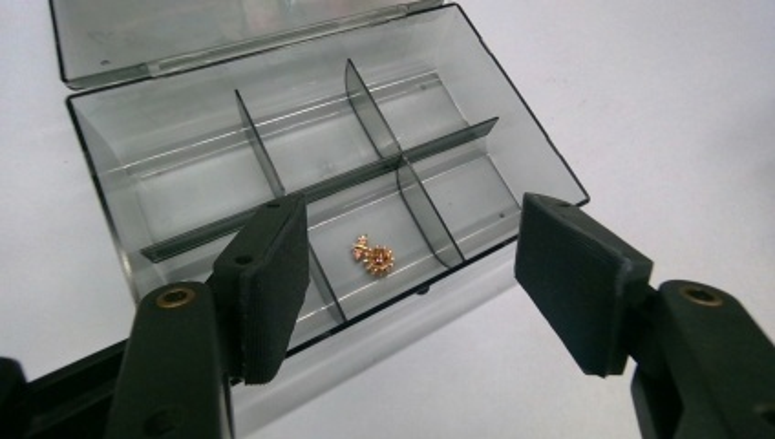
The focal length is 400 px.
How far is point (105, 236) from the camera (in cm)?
17.4
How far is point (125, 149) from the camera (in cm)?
18.3
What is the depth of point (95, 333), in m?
0.160
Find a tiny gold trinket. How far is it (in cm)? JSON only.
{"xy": [371, 255], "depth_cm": 19.1}
